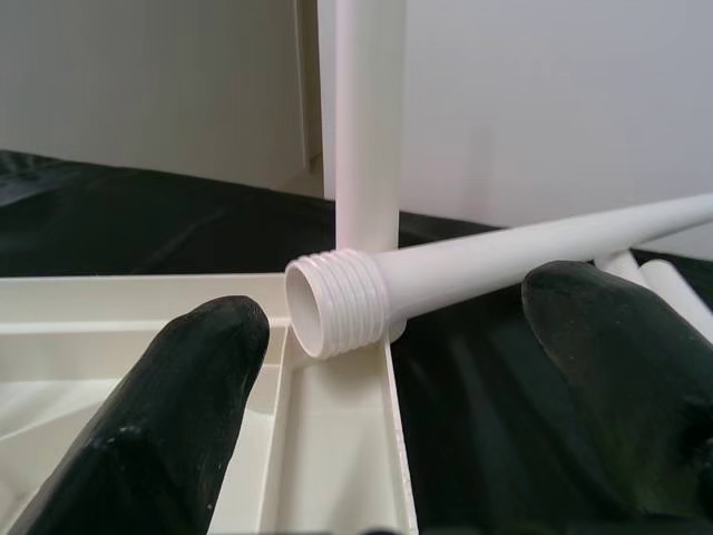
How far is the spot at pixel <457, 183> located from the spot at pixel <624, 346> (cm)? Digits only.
47.9
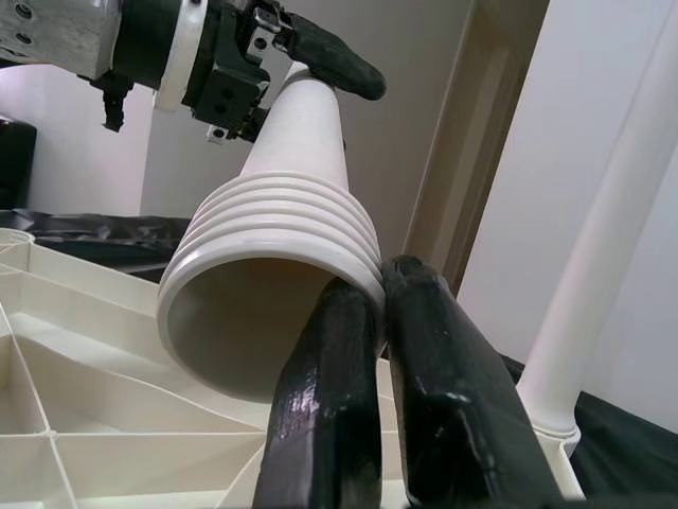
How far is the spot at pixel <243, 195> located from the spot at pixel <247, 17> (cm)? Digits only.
15.8
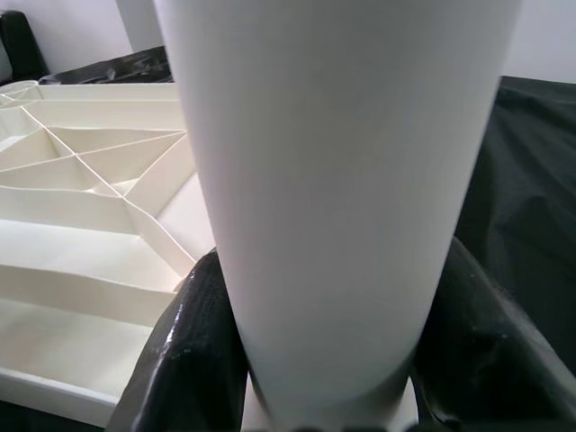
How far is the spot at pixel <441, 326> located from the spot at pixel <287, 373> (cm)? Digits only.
2.7
